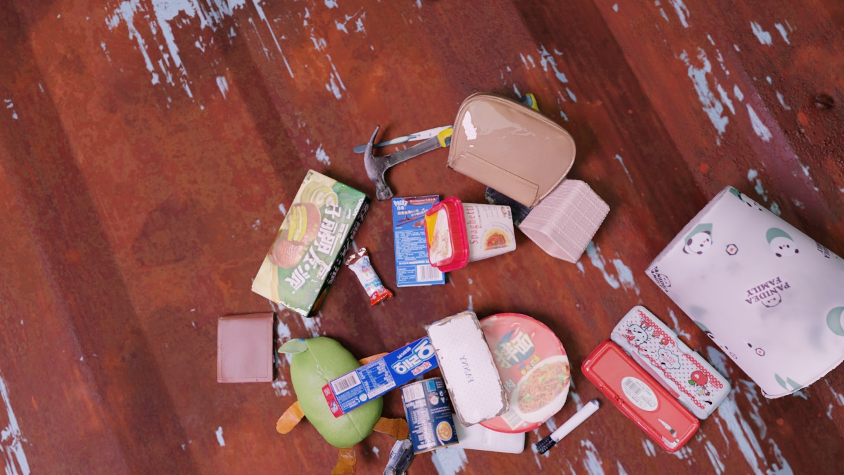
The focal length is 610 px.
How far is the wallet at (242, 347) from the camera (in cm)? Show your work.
Opposite edges: (245, 314), (245, 382)
Real size ≈ 12.2 cm
Apparent size = 382 − 314 = 68 px
Distance = focal length × real size ÷ apparent size = 610 × 12.2 ÷ 68 = 109.4 cm
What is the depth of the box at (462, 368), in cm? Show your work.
Opposite edges: (449, 315), (487, 419)
Real size ≈ 17.5 cm
Apparent size = √((487 − 449)² + (419 − 315)²) = 111 px
Distance = focal length × real size ÷ apparent size = 610 × 17.5 ÷ 111 = 96.2 cm
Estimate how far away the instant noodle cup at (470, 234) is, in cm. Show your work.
Opposite edges: (425, 236), (514, 236)
Real size ≈ 14.8 cm
Apparent size = 514 − 425 = 89 px
Distance = focal length × real size ÷ apparent size = 610 × 14.8 ÷ 89 = 101.4 cm
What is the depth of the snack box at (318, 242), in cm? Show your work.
Opposite edges: (340, 181), (279, 304)
Real size ≈ 24.1 cm
Apparent size = √((340 − 279)² + (304 − 181)²) = 137 px
Distance = focal length × real size ÷ apparent size = 610 × 24.1 ÷ 137 = 107.3 cm
